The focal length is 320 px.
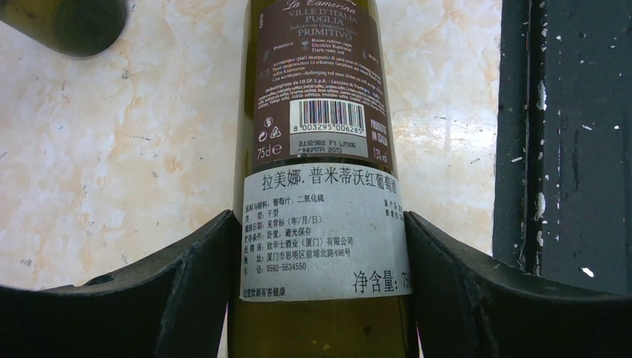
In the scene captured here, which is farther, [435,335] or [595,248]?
[595,248]

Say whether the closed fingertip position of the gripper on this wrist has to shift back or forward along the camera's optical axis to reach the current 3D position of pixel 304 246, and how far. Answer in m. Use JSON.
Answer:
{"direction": "back", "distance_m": 0.046}

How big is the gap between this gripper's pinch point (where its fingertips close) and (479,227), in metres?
0.10

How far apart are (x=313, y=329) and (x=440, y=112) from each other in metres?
0.15

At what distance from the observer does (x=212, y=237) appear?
11.0 centimetres

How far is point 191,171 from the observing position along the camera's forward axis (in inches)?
8.65

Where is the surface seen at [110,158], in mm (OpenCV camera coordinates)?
(-154, -15, 234)

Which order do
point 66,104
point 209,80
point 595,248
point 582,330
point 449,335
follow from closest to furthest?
point 582,330, point 449,335, point 595,248, point 209,80, point 66,104

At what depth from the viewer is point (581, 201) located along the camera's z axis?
171 millimetres

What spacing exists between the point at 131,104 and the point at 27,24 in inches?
2.97

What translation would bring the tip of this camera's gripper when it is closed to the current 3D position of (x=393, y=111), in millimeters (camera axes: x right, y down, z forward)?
(45, -62, 52)

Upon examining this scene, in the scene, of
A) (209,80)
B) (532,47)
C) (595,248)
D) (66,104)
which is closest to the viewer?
(595,248)

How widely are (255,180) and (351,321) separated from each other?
5.8 cm

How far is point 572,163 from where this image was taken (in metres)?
0.17

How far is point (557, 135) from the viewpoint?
0.18 meters

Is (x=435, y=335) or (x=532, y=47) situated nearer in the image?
(x=435, y=335)

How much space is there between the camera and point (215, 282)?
0.11 metres

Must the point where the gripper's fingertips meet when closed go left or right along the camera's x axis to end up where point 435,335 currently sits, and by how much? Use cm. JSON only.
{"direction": "right", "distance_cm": 3.7}

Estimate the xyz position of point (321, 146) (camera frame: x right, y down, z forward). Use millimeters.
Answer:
(0, -11, 114)

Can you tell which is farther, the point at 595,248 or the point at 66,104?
the point at 66,104

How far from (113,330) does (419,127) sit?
7.08 inches

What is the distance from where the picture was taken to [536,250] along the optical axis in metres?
0.17

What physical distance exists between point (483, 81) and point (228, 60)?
0.17 m

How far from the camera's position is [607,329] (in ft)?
0.15

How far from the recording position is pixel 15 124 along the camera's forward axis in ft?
0.84

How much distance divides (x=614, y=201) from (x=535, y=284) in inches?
5.67

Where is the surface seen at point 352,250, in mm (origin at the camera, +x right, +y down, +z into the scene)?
(10, 23, 104)
